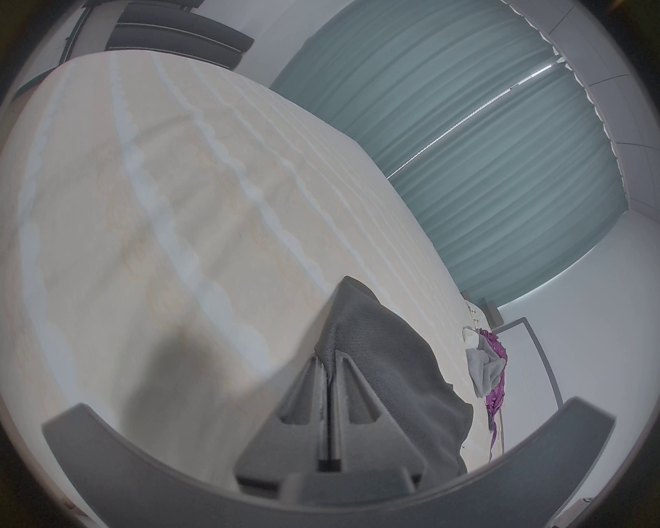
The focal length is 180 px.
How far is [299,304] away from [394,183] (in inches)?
61.37

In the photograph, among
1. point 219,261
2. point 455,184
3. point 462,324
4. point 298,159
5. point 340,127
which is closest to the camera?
point 219,261

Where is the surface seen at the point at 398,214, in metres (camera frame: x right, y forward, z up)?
(0.247, 0.609, 0.182)

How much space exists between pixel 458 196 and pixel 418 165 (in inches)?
16.24

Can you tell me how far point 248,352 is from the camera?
78 mm

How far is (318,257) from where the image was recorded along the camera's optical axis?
0.16 meters

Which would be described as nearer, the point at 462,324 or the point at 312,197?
the point at 312,197

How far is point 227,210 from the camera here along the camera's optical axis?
107mm

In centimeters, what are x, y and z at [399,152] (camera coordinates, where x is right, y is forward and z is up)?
(57.0, 126.3, 92.3)

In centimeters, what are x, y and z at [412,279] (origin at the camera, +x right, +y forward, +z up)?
(16.2, 33.3, -3.0)

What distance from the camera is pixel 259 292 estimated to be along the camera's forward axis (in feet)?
0.33

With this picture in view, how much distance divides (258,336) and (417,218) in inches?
63.64

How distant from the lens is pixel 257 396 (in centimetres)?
6.9

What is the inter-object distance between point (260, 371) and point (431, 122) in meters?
1.74

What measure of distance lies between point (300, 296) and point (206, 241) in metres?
0.07

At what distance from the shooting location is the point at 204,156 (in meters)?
0.11

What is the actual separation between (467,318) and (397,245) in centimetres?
86.1

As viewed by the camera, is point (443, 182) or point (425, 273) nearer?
point (425, 273)

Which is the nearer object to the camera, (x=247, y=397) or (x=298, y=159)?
(x=247, y=397)

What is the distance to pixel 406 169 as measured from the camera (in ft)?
4.26

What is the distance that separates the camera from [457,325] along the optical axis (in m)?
0.51

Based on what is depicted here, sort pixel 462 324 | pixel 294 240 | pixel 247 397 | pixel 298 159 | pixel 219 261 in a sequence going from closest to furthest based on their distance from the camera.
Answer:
pixel 247 397 → pixel 219 261 → pixel 294 240 → pixel 298 159 → pixel 462 324

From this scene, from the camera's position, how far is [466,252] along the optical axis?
4.463ft
